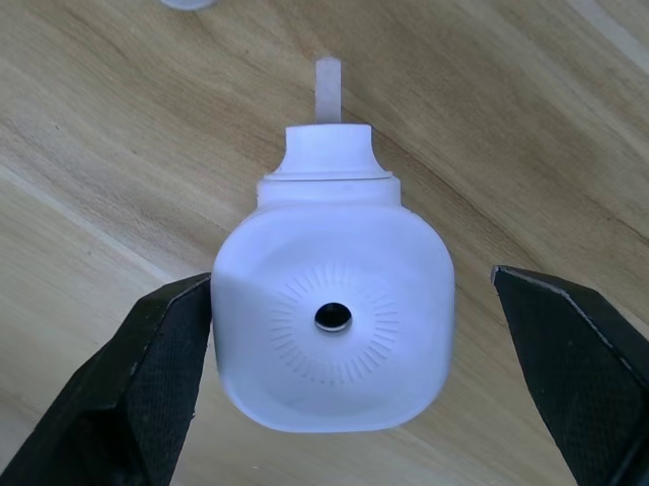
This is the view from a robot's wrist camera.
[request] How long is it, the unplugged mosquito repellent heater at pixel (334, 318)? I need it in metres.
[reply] About 0.097 m
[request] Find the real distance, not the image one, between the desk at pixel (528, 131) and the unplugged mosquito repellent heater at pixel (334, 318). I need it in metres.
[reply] About 0.082 m
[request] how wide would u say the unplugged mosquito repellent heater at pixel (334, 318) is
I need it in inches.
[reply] About 1.9 in
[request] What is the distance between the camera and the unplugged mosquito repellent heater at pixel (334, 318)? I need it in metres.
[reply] About 0.090 m
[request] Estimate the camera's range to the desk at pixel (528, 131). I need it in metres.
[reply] About 0.118 m
